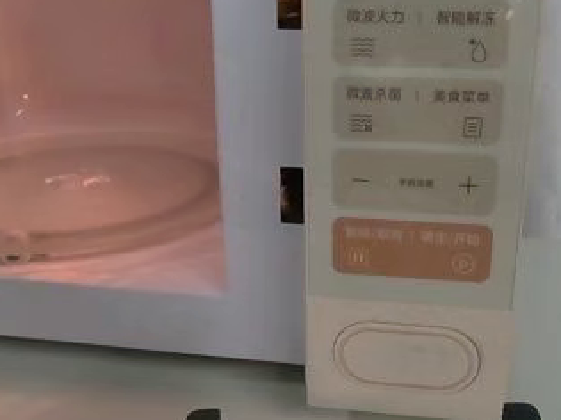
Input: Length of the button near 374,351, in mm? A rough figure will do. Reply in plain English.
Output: I'd guess 57 millimetres.
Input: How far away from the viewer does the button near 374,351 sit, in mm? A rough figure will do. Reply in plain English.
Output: About 278 millimetres.
